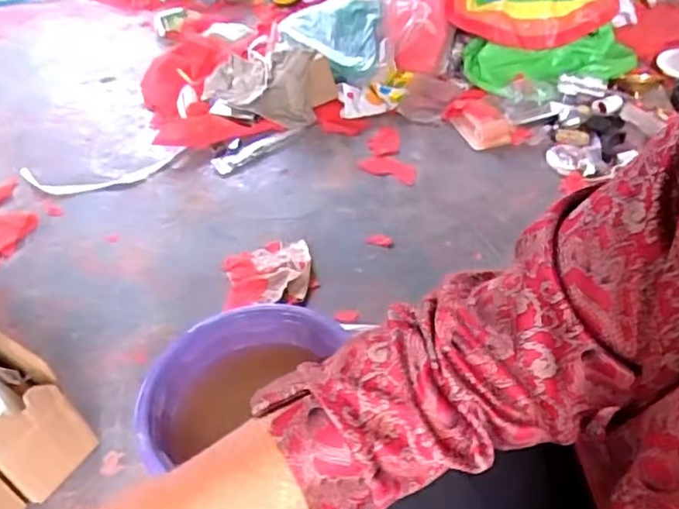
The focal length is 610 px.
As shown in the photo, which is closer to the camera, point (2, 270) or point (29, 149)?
point (2, 270)

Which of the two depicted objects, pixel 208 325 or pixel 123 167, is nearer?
pixel 208 325

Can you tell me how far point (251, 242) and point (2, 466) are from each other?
53.5 cm

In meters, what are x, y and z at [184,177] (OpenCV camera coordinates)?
(-0.318, -0.159, 1.270)

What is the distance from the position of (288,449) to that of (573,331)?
0.425 ft

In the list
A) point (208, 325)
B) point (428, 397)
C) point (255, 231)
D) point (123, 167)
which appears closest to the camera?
point (428, 397)

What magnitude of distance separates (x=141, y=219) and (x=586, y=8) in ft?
3.950

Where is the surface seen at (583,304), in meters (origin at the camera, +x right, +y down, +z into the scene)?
(0.097, 0.020, 0.243)

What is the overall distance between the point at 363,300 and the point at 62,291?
516 mm

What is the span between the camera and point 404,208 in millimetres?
1196

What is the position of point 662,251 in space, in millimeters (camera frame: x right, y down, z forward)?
(114, -1, 214)

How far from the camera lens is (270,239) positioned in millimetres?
1143

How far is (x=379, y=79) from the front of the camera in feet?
4.730

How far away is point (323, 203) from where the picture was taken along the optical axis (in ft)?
3.957

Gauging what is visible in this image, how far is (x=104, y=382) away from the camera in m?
0.964

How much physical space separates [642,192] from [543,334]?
7.0 centimetres

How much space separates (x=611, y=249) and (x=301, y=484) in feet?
0.528

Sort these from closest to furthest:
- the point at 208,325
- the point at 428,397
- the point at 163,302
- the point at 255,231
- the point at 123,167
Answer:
the point at 428,397, the point at 208,325, the point at 163,302, the point at 255,231, the point at 123,167

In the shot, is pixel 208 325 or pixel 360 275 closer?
pixel 208 325

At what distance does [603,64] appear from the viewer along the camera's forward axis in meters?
1.532

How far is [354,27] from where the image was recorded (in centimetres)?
147.3

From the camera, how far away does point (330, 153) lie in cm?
132.0

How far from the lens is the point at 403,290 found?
104.4 cm
